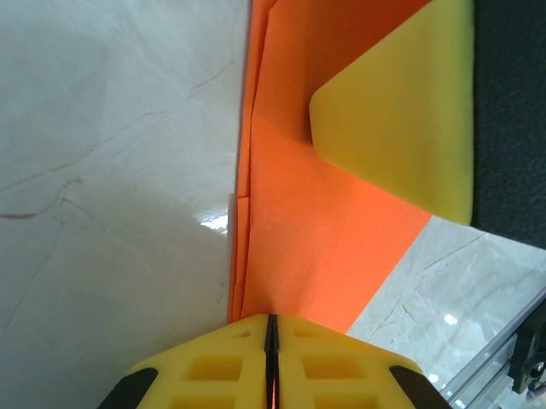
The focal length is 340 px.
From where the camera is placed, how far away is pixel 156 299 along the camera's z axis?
0.072 m

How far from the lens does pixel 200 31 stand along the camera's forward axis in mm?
63

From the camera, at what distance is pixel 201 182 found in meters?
0.071

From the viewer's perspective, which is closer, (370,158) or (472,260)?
(370,158)

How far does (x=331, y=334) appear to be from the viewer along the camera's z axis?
2.96 inches

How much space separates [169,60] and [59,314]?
5.1 cm

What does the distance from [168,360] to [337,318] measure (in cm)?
6.4

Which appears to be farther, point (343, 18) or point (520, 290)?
point (520, 290)

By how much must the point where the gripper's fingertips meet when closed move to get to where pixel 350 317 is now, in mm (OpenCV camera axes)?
(28, 4, 25)

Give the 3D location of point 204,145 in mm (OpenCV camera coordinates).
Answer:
(-13, -12, 69)

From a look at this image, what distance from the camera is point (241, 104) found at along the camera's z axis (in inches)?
2.81

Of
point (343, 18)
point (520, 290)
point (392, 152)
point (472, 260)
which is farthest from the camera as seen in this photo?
point (520, 290)

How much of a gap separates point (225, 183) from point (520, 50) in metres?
0.055

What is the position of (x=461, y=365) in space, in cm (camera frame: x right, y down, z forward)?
(11.9, 9.9, 20.4)

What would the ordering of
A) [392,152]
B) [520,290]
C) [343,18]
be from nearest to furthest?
[392,152], [343,18], [520,290]

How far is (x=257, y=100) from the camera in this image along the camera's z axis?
0.073 meters

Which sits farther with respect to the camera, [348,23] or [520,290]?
[520,290]

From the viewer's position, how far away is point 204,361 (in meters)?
0.070

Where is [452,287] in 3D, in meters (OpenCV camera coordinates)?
(0.091, 0.040, 0.164)

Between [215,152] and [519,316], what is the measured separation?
29.3 centimetres

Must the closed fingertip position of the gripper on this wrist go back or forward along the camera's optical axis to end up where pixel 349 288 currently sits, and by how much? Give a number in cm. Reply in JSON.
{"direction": "forward", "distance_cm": 1.9}

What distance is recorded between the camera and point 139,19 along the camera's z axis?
0.056m

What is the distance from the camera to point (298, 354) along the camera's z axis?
6.8 centimetres

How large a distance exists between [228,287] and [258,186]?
26 mm

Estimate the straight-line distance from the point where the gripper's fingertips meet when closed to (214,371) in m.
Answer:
0.025

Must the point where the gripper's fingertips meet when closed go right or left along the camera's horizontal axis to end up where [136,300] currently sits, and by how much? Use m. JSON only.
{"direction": "left", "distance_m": 0.028}

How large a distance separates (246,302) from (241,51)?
5.9 centimetres
